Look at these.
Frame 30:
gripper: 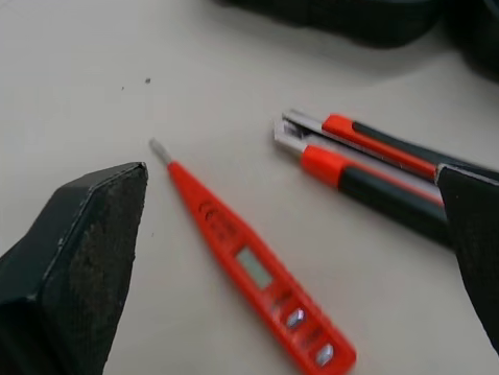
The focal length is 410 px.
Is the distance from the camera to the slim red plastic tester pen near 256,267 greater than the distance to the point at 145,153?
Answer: no
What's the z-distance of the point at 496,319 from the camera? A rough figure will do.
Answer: 3 inches
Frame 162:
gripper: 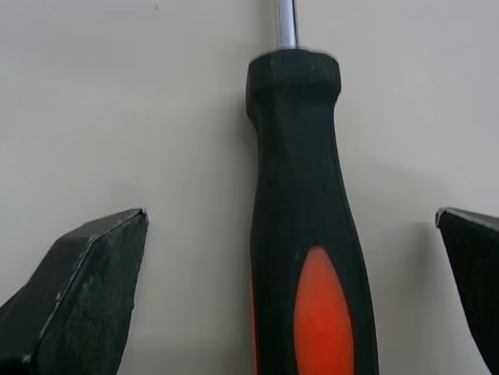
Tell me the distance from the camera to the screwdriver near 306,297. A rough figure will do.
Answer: 3 inches
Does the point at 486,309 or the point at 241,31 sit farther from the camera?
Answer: the point at 241,31
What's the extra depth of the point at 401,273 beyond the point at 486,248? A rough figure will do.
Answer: 1 inch
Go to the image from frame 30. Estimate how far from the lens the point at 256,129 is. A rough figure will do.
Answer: 8 inches
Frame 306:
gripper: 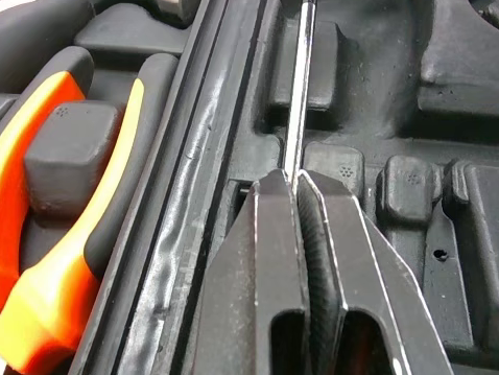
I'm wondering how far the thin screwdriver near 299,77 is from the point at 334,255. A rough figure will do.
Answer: 3 inches
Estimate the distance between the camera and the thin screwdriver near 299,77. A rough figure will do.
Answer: 5 inches
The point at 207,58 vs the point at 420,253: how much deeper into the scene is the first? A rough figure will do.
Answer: 1 inch
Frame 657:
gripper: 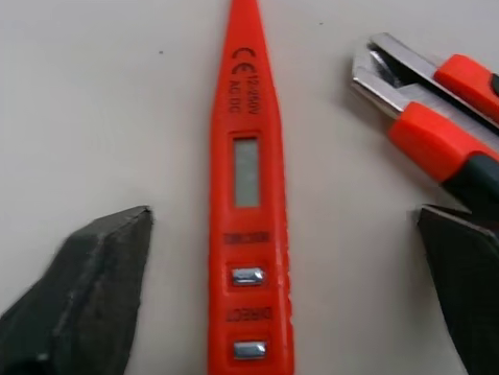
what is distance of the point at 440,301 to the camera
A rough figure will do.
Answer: 3 inches
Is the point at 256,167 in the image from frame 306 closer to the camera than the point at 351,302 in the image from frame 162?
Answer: no
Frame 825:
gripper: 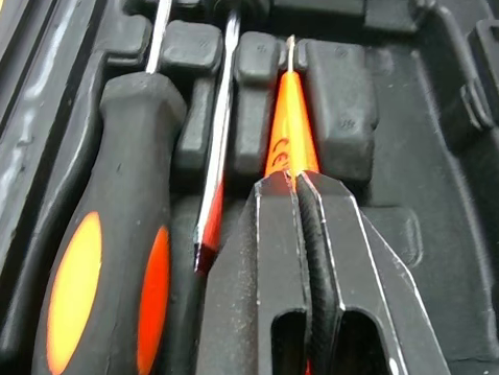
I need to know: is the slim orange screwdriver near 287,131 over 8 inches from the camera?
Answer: no
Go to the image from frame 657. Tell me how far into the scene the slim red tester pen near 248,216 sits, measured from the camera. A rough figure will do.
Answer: 4 inches
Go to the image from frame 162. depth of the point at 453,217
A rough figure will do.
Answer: 3 inches
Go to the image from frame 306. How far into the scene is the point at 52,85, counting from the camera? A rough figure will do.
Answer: 5 inches
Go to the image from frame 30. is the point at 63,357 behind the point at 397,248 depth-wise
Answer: no
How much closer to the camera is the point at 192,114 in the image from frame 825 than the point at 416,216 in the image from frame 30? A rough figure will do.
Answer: 2 inches
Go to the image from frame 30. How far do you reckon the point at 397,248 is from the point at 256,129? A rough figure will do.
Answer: 3 inches
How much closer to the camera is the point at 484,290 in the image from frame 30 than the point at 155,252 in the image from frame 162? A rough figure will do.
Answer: 1 inch
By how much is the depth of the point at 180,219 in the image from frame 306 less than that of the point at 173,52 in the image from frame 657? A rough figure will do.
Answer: 1 inch
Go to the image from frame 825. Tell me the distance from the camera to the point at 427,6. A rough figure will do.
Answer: 6 inches
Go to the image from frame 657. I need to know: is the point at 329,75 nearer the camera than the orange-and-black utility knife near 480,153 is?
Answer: no
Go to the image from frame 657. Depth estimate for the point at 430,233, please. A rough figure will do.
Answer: 4 inches
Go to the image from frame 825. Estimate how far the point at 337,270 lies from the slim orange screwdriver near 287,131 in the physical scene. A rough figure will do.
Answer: 2 inches
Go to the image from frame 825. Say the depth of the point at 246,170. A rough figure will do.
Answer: 4 inches
